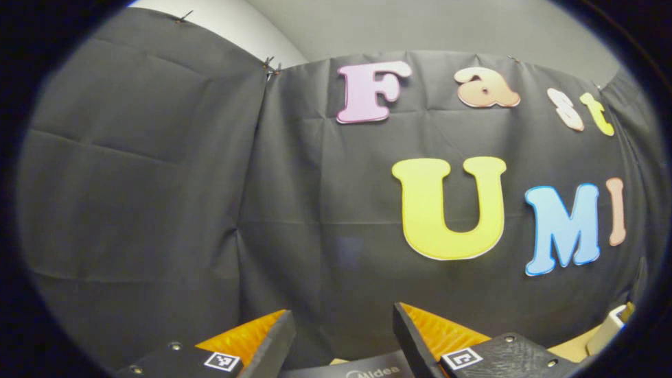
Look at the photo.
Operator: Camera distance of point (276, 50)? A rough figure will do.
Robot: Roughly 65 inches.
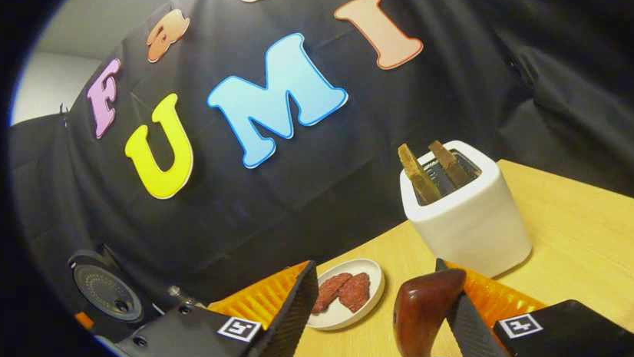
Operator: Camera distance of point (262, 259)? A rough figure will do.
Robot: Roughly 28 inches.
